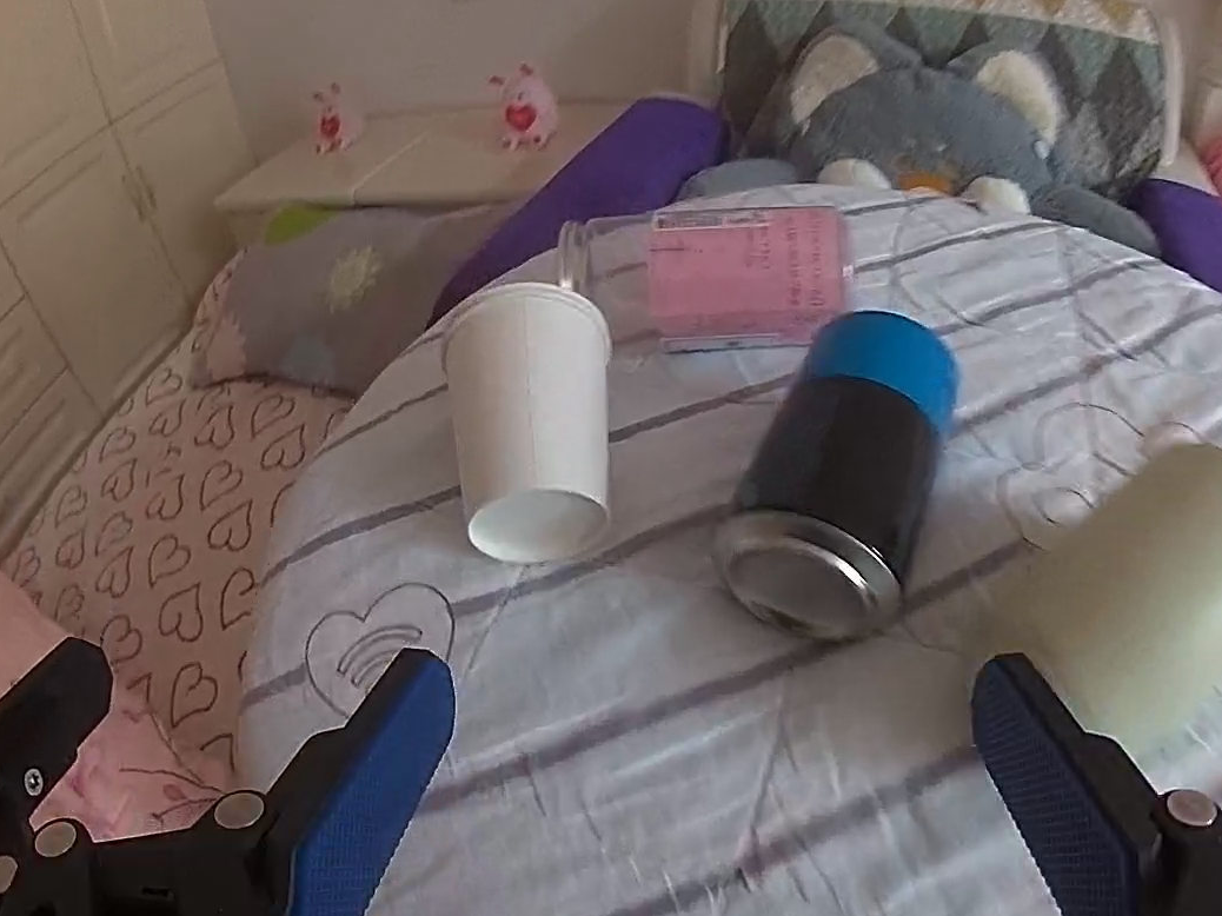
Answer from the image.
What does the white paper cup at (529, 349) measure across? Report lengths in metres. Answer: 0.059
How wide does the hand have to open to take the pink label at (731, 274)? Report lengths in metres. Answer: 0.062
